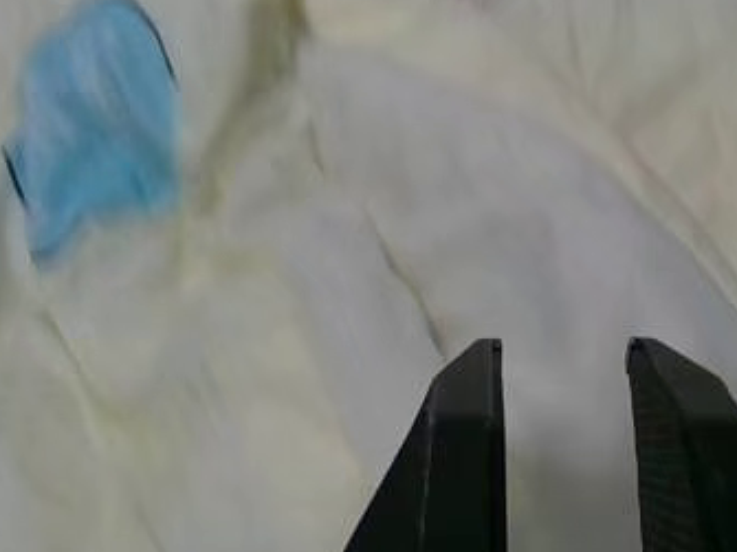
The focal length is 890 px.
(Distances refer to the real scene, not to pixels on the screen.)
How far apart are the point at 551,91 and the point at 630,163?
0.069 ft

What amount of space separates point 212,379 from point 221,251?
3.0 cm

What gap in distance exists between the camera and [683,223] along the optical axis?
152 millimetres

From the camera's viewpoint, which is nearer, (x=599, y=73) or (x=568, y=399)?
(x=568, y=399)

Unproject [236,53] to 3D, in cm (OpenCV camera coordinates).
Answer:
(-2.5, -4.2, 17.3)

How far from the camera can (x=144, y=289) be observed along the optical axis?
0.585 feet

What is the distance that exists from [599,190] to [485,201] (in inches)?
0.83

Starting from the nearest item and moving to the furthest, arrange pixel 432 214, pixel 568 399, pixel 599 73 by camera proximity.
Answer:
pixel 568 399 → pixel 432 214 → pixel 599 73

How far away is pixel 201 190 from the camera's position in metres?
0.179

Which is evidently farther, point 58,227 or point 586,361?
point 58,227

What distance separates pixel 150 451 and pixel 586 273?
0.267 ft

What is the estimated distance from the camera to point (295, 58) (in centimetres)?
18.3

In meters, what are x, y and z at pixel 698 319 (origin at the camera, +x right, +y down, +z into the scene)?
(0.052, 0.007, 0.134)

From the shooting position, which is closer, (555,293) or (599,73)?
(555,293)

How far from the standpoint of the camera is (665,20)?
22.4cm

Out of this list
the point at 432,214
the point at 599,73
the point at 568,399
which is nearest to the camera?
the point at 568,399

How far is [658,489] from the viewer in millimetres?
91

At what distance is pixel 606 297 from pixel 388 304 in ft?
0.132

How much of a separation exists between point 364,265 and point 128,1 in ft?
0.232

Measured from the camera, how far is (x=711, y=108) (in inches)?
8.38

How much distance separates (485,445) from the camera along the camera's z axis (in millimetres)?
84

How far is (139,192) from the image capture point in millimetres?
182

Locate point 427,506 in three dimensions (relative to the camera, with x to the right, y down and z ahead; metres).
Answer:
(0.005, 0.020, 0.078)
